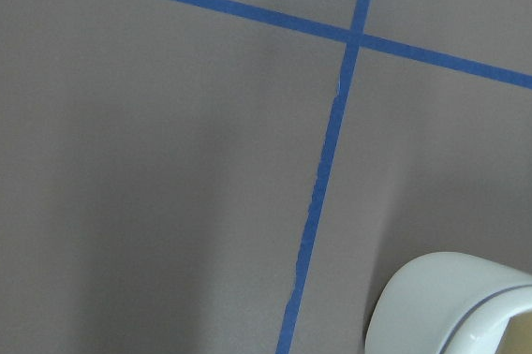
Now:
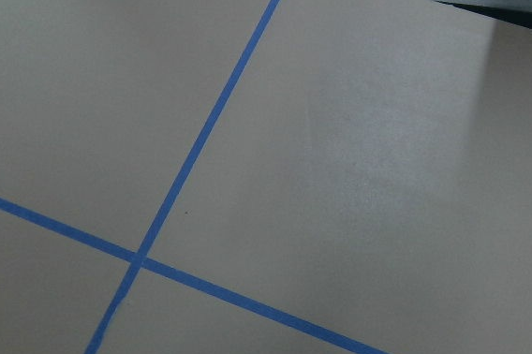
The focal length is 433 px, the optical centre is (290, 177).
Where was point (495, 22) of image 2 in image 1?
out of view
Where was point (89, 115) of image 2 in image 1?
out of view
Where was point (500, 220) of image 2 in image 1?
out of view
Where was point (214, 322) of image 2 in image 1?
out of view
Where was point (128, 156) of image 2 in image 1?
out of view
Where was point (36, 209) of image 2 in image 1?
out of view
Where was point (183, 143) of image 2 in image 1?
out of view
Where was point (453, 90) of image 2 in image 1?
out of view
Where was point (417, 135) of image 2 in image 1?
out of view
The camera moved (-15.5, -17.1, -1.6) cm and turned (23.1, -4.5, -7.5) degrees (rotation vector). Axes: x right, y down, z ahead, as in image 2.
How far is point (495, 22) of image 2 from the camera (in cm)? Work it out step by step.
Match in image 1: out of view, so can't triangulate
Depth by eye ≈ 50.6 cm
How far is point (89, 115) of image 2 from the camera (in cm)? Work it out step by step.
Match in image 1: out of view, so can't triangulate
Depth by eye ≈ 45.7 cm
